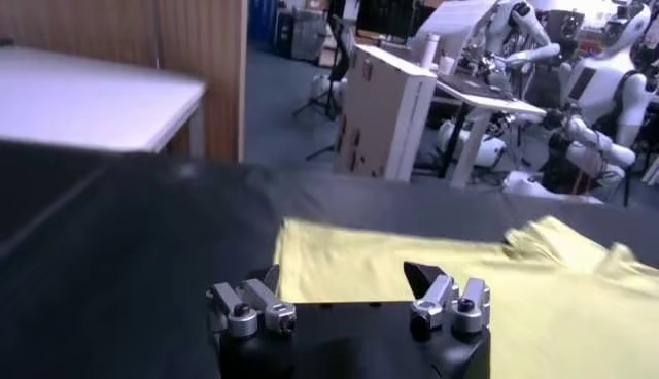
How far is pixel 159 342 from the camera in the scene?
0.919ft

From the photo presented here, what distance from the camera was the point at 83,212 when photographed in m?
0.401

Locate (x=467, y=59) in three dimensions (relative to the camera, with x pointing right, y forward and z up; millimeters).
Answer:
(1210, 2957, 1153)

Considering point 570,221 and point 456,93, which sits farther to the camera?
point 456,93

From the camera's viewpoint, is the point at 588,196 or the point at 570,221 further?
the point at 588,196

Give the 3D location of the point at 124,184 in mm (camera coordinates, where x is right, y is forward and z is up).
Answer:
(-284, 462, 8)

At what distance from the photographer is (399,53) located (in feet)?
7.042

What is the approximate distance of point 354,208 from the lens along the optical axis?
510mm

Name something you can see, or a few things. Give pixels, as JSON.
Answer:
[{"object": "shirt", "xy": [494, 294]}]

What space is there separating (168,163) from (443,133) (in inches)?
113.93

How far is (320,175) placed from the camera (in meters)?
0.582

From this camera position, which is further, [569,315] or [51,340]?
[569,315]

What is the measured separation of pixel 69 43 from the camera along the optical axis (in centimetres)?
112.9

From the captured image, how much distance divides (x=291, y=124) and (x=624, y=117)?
2381mm

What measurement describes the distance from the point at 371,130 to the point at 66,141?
3.584ft

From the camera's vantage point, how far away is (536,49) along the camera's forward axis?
245.7cm

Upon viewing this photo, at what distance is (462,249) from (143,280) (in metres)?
0.388

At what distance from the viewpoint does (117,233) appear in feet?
1.248
